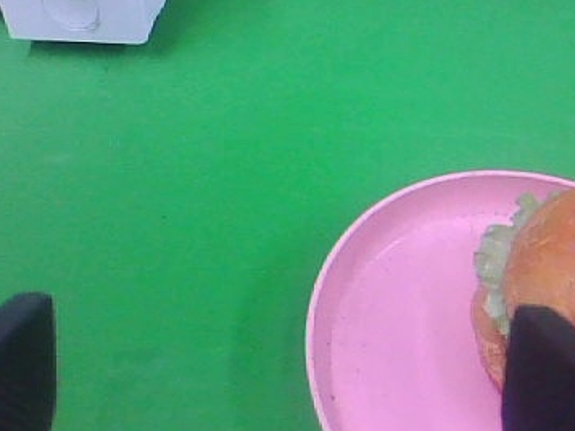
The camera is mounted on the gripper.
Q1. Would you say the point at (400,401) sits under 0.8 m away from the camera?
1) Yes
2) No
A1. 1)

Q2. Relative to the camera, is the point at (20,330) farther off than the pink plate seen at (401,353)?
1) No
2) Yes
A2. 1)

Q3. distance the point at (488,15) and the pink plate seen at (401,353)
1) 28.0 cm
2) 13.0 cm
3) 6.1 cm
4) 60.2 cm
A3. 1)

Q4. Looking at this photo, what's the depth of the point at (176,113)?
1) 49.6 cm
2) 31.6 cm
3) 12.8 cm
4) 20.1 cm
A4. 1)

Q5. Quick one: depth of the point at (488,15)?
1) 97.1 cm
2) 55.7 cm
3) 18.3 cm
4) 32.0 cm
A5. 2)

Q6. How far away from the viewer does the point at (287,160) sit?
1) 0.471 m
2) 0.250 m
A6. 1)

